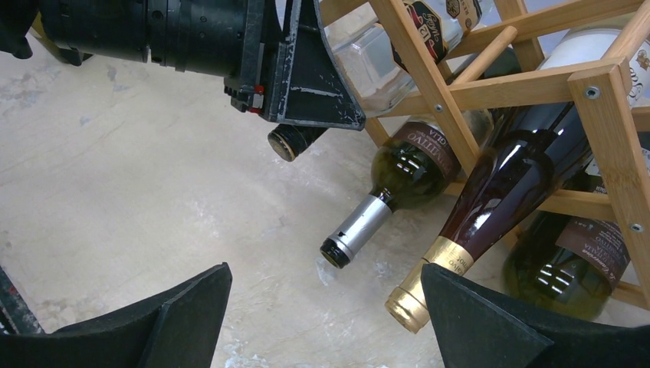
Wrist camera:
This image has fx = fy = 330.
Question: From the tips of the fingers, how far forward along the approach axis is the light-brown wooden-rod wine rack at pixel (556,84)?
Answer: The light-brown wooden-rod wine rack at pixel (556,84) is 9.6 cm ahead.

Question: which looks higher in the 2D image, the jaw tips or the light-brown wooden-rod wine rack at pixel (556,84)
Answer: In the 2D image, the light-brown wooden-rod wine rack at pixel (556,84) appears higher than the jaw tips.

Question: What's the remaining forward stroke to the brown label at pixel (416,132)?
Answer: 17.5 cm in the pointing direction.

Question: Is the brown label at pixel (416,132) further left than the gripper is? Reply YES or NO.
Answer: NO

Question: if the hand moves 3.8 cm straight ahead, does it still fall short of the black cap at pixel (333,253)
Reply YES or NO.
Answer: YES

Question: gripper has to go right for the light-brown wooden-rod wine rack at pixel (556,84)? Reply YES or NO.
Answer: YES

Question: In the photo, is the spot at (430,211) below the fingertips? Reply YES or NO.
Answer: NO.

